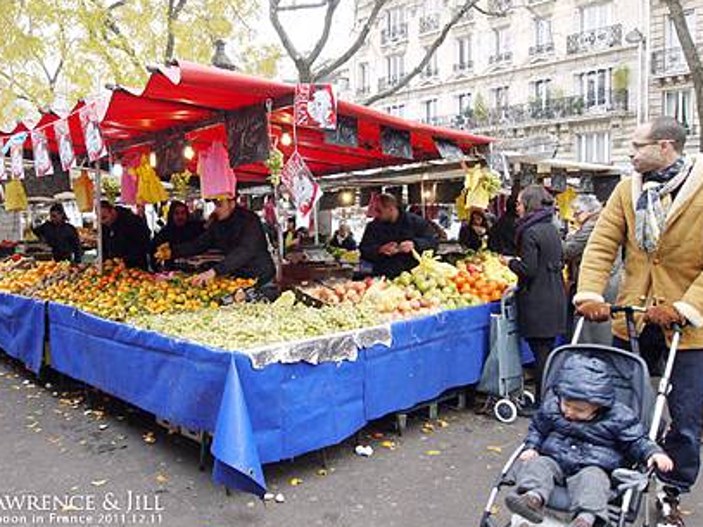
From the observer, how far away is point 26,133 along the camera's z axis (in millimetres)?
6703

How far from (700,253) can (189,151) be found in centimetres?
500

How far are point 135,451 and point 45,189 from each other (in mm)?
6949

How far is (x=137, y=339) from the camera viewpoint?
4764 millimetres

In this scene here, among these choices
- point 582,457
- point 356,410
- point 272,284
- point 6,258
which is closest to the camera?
point 582,457

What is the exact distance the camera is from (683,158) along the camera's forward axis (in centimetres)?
341

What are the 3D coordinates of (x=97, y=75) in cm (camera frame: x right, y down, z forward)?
(-625, -463, 1468)

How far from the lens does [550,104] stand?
31.8m

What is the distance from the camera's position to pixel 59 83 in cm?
1935

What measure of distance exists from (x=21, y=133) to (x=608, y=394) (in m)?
6.62

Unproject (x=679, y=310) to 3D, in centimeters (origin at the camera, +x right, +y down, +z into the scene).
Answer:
(160, 23, 313)

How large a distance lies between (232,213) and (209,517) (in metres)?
3.90

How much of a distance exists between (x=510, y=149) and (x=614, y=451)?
273 inches

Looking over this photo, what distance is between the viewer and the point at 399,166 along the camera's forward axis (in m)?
10.00

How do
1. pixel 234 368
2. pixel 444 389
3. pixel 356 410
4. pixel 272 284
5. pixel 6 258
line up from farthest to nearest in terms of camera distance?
pixel 6 258 > pixel 272 284 > pixel 444 389 > pixel 356 410 > pixel 234 368

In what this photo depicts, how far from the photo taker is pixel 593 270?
354 cm

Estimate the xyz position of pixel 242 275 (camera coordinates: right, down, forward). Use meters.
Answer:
(-1.22, 0.14, 6.71)

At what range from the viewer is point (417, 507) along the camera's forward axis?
153 inches

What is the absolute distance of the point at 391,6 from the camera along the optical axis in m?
37.6

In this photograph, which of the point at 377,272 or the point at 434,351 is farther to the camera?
the point at 377,272

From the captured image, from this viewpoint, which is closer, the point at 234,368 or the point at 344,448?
the point at 234,368

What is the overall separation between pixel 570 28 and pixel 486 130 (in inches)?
242

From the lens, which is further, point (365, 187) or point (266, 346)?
point (365, 187)
